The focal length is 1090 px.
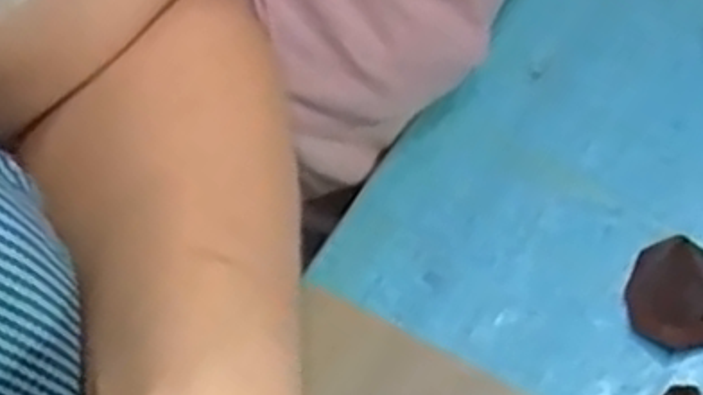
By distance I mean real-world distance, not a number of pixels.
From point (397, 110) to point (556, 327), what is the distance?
0.153 metres

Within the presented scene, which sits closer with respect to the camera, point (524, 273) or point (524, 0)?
point (524, 273)

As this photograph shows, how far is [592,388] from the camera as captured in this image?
594mm

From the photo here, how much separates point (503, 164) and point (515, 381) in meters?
0.143

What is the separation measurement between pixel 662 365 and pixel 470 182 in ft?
0.534

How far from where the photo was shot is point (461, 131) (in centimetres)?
69.5

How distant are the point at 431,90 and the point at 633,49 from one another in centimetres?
16.5

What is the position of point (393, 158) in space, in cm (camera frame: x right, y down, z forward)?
(2.7, -2.4, 69.0)

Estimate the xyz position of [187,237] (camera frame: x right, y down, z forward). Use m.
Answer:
(-0.037, 0.009, 0.251)

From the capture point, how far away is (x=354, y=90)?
23.39 inches

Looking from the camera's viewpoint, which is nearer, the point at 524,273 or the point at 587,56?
the point at 524,273

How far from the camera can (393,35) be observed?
1.926 ft

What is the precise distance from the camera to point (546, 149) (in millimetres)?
683

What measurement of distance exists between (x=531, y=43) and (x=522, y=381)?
235 mm

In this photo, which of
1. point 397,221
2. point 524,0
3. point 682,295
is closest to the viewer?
point 682,295

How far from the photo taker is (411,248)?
64.7cm

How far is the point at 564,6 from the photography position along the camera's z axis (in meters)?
0.738

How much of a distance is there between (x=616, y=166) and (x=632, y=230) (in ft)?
0.153

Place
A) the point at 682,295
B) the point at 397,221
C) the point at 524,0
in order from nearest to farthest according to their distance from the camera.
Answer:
the point at 682,295 → the point at 397,221 → the point at 524,0

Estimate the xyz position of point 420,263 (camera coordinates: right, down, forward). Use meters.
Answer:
(0.041, 0.039, 0.643)

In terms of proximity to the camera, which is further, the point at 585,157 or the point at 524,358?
the point at 585,157

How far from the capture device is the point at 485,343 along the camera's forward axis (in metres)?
0.619

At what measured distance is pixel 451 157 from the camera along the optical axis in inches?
26.98
